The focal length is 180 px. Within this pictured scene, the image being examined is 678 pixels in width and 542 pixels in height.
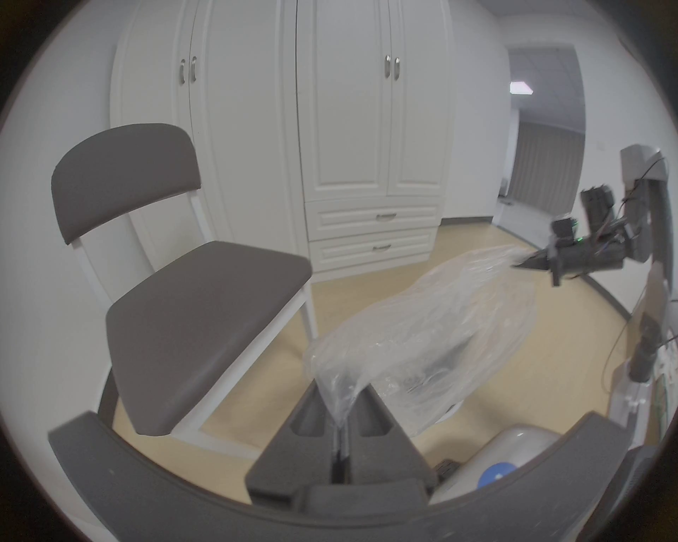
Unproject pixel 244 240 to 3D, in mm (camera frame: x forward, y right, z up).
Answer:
(747, -418, 140)

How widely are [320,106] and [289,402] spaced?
1046 mm

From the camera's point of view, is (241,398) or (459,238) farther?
(459,238)

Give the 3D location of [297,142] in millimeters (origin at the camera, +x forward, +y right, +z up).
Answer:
(599, -159, 497)

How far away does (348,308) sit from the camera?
0.843 metres

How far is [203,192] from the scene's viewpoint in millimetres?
582

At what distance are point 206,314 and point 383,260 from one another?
0.949 meters

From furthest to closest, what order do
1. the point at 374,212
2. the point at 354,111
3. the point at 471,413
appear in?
the point at 374,212 > the point at 354,111 > the point at 471,413

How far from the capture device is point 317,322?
2.569 feet

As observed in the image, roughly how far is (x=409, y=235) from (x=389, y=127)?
0.580 m

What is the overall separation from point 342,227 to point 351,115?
49.3 centimetres

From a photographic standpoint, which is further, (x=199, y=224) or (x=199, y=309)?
(x=199, y=224)

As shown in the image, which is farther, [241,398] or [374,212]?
[374,212]

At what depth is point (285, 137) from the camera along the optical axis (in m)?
0.576

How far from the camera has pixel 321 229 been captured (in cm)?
82.5

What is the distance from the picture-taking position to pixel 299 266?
341 millimetres

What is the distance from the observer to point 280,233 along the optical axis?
78.3 cm

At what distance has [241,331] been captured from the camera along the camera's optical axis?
0.706 ft

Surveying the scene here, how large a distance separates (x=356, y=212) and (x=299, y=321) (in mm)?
560

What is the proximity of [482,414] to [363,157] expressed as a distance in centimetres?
106.4

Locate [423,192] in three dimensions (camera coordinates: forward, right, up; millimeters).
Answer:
(873, 448, 424)

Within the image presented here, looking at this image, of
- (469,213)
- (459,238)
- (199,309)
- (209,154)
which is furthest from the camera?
(469,213)

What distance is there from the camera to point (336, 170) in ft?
2.314
